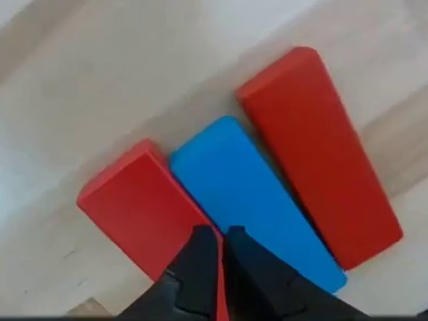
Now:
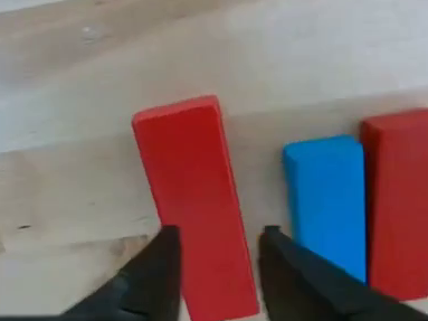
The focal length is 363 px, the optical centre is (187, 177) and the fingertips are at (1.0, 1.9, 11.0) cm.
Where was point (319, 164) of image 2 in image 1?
[208, 160]
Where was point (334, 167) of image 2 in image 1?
[225, 155]
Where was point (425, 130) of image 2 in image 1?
[291, 76]
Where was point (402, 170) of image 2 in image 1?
[294, 127]
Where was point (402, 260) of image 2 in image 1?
[352, 215]
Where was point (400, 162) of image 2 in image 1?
[287, 120]
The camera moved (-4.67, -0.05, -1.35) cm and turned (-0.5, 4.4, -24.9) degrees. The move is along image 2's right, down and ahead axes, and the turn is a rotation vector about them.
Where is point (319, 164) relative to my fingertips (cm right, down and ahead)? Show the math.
Match in image 1: (208, 160)
Lens distortion: small
With the camera's turn undone = (208, 160) rotated by (0.5, -4.4, 24.9) degrees = (187, 161)
Parallax in x = 187 - 319 = -132 px
Pixels from centre = 187 - 187 = 0 px
Depth = (focal length * move right - pixels from centre * move ahead) / parallax = (363 * (-4.67) - 0 * (-1.35)) / (-132) = (-1695.21 - 0) / (-132) = -1695.21 / (-132) = 12.8 cm
Right of the camera = (x - centre x) * depth / focal length = (319 - 187) * 12.8 / 363 = 4.7 cm
Down from the camera = (y - centre y) * depth / focal length = (164 - 177) * 12.8 / 363 = -0.5 cm
From the fingertips = (right, down, depth) - fingertips = (4.7, -0.5, 12.8) - (1.0, 1.9, 11.0) = (3.7, -2.4, 1.8) cm
If I closed now, would that point be between the fingertips? no
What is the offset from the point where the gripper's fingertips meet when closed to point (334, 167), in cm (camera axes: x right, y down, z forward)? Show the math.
Match in image 1: (225, 155)
Lens distortion: small
With the camera's turn undone = (225, 155) rotated by (0.5, -4.4, 24.9) degrees = (204, 164)
Parallax in x = 204 - 334 = -130 px
Pixels from centre = 204 - 187 = 17 px
Depth = (focal length * move right - pixels from centre * move ahead) / parallax = (363 * (-4.67) - 17 * (-1.35)) / (-130) = (-1695.21 - (-22.95)) / (-130) = -1672.26 / (-130) = 12.9 cm
Right of the camera = (x - centre x) * depth / focal length = (334 - 187) * 12.9 / 363 = 5.2 cm
Down from the camera = (y - centre y) * depth / focal length = (167 - 177) * 12.9 / 363 = -0.4 cm
From the fingertips = (right, down, depth) - fingertips = (5.2, -0.4, 12.9) - (1.0, 1.9, 11.0) = (4.2, -2.3, 1.9) cm
If I closed now, would that point be between the fingertips? no
